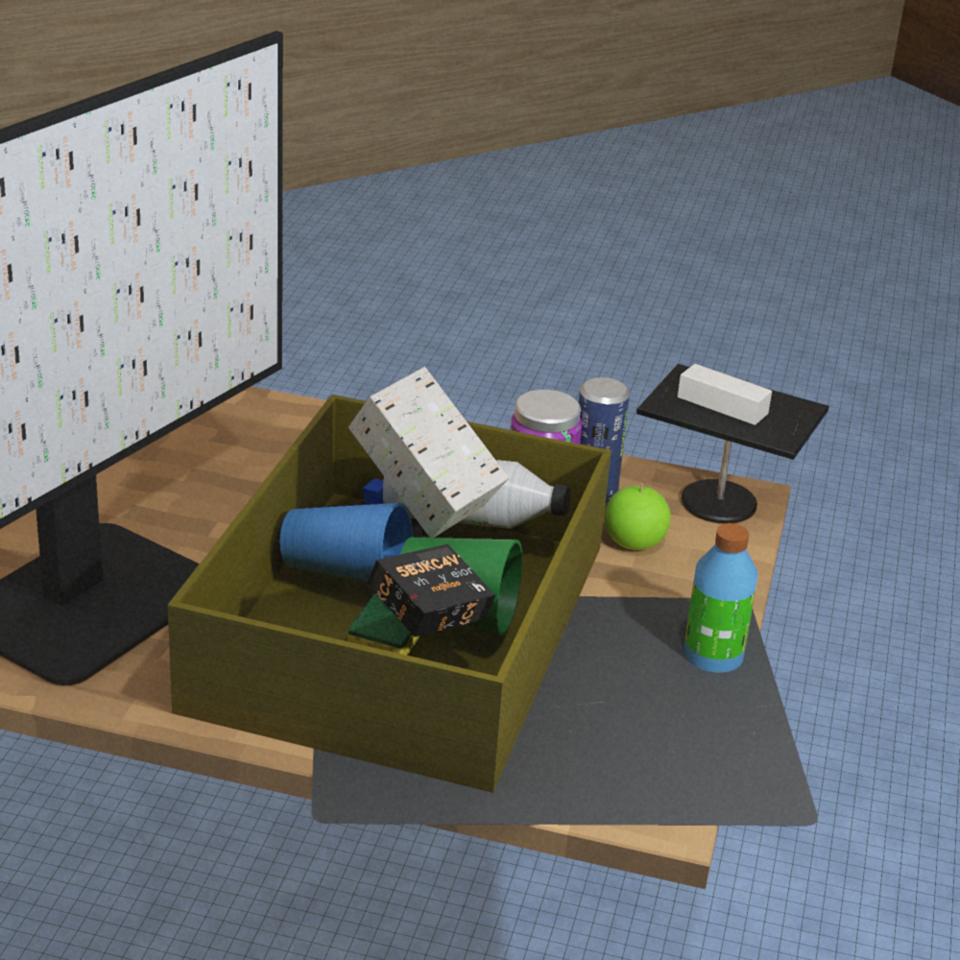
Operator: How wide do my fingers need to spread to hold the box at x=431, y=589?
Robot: Best guess: 0.09 metres.
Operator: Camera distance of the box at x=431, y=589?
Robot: It's about 1.59 metres away.
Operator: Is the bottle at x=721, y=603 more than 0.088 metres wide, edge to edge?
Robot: no
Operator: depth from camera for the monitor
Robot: Looks like 1.64 metres.
